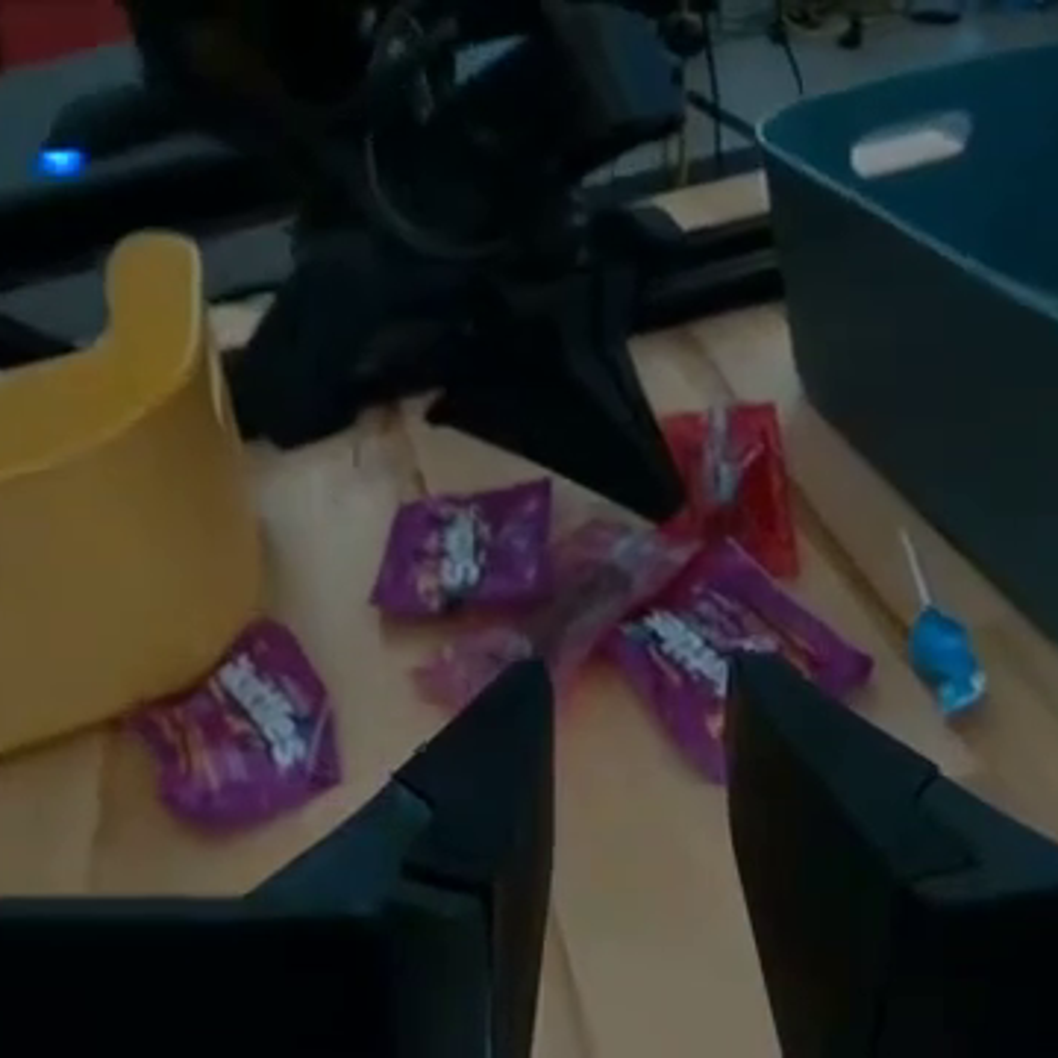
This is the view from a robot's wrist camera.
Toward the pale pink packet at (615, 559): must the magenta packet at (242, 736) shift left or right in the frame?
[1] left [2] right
2
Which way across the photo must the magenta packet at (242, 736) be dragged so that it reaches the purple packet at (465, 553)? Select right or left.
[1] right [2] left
1
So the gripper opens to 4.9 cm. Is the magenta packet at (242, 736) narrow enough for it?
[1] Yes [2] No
2
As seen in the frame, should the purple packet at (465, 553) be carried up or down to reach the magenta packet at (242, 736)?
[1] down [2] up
1
